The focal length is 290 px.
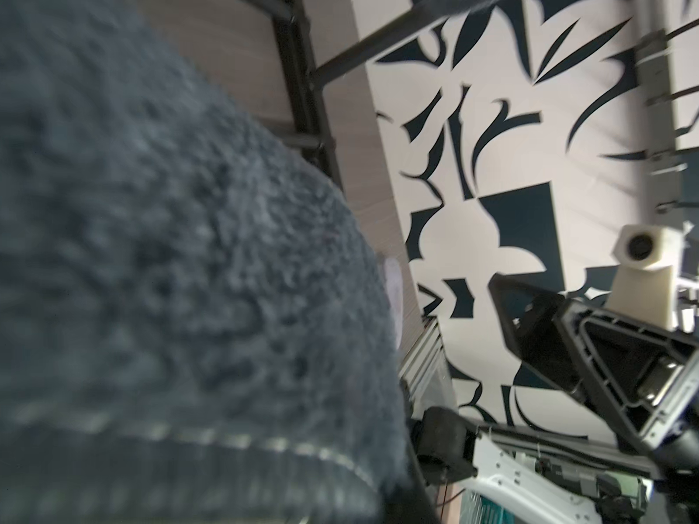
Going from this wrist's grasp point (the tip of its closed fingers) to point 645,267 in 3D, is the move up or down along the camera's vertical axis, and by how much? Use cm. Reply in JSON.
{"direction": "up", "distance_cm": 4.3}

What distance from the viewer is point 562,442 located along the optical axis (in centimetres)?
63.3

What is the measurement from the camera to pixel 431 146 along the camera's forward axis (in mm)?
622

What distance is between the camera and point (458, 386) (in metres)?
0.756

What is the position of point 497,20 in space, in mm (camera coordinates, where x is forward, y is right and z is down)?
(496, 266, -407)

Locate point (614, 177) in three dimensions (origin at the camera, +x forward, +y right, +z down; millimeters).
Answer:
(467, 453, -135)

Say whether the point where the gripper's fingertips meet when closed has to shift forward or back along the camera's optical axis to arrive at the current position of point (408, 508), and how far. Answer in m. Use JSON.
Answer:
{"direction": "back", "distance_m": 0.039}

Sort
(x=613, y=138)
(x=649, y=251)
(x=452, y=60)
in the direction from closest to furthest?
(x=649, y=251) < (x=613, y=138) < (x=452, y=60)

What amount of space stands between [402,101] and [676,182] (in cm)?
49.1

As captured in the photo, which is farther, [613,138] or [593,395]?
[613,138]

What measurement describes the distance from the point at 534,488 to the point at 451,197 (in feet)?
1.603

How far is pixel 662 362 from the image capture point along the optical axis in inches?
6.87

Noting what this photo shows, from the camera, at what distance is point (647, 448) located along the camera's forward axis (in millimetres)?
177

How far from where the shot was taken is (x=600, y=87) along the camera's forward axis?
17.49 inches

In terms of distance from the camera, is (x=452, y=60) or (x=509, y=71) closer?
(x=509, y=71)

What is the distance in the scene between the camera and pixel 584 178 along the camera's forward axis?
489 mm

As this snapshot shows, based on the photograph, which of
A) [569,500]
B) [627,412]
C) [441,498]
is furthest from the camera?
[441,498]

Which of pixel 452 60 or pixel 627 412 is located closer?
pixel 627 412

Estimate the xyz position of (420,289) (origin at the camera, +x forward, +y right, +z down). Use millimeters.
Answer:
(738, 182, 65)

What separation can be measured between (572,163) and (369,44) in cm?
41.3

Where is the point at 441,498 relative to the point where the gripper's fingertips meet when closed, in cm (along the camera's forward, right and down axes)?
(53.2, 19.2, 42.6)

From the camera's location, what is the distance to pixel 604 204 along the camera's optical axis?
1.590 feet

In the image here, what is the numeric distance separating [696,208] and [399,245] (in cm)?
48.1

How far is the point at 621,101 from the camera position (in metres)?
0.436

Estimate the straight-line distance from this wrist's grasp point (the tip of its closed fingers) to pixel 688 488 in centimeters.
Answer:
31.0

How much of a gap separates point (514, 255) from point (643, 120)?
283mm

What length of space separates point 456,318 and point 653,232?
52.6 centimetres
